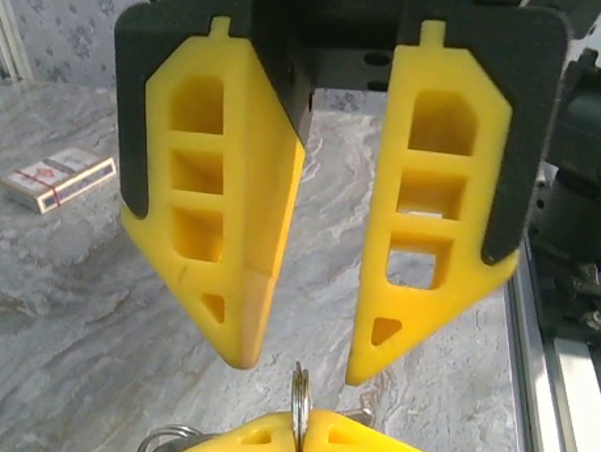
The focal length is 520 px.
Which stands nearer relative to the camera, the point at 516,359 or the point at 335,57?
the point at 335,57

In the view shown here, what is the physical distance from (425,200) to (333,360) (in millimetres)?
247

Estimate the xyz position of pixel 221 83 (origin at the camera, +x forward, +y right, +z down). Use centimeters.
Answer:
(9.3, -1.4, -2.5)

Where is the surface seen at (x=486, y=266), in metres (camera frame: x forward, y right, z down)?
(0.088, 0.032, 0.007)

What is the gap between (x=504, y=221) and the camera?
86mm

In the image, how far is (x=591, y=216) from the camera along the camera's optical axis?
1.203 ft

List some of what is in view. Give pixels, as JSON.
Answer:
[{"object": "keyring", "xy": [299, 396]}]

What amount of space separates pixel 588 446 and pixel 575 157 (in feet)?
0.591

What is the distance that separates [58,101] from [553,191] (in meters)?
0.586

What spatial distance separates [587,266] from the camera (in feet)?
1.264

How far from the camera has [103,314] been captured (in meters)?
0.358

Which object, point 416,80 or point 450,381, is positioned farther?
point 450,381

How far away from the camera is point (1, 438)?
0.279m

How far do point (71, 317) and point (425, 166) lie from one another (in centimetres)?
33.2

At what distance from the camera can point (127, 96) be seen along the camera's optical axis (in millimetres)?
95

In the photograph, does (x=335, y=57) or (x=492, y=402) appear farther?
(x=492, y=402)

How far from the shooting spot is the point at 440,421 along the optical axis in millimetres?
294

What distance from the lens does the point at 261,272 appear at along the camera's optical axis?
11.0 cm
